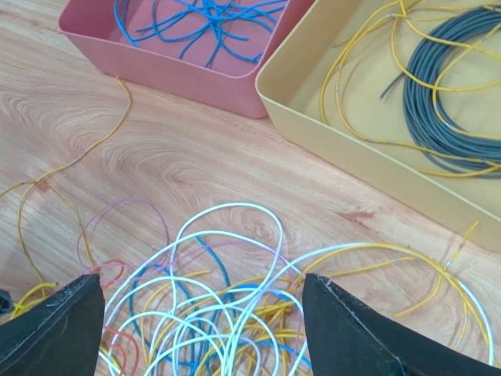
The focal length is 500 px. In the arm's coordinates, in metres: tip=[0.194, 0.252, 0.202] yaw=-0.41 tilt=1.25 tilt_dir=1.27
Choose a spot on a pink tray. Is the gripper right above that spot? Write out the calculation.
Pink tray: pixel (220, 78)
Where the gripper would land: (301, 354)
Gap right in the picture ~ -0.031 m
Gap up in the picture ~ 0.176 m
Picture right, in the arm's axes = (cos(yaw), sin(yaw)) = (cos(-0.41), sin(-0.41)) = (0.917, -0.399)
Picture up, in the arm's axes = (-sin(yaw), cos(yaw)) = (0.399, 0.917)
Move = gap right * picture right + gap up * picture up = -0.031 * (0.917, -0.399) + 0.176 * (0.399, 0.917) = (0.042, 0.174) m
Target = tip + move = (0.194, 0.252) + (0.042, 0.174) = (0.236, 0.426) m
Distance to move = sqrt(0.042**2 + 0.174**2) = 0.179 m
Lined up (within 0.02 m)? 0.179 >= 0.02, so no
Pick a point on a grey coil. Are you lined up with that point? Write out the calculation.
Grey coil: pixel (467, 27)
Where the gripper would land: (301, 354)
Gap right in the picture ~ 0.129 m
Gap up in the picture ~ 0.205 m
Picture right, in the arm's axes = (cos(yaw), sin(yaw)) = (cos(-0.41), sin(-0.41)) = (0.917, -0.399)
Picture up, in the arm's axes = (-sin(yaw), cos(yaw)) = (0.399, 0.917)
Move = gap right * picture right + gap up * picture up = 0.129 * (0.917, -0.399) + 0.205 * (0.399, 0.917) = (0.200, 0.137) m
Target = tip + move = (0.194, 0.252) + (0.200, 0.137) = (0.394, 0.389) m
Distance to move = sqrt(0.200**2 + 0.137**2) = 0.242 m
Lined up (within 0.02 m)? 0.242 >= 0.02, so no
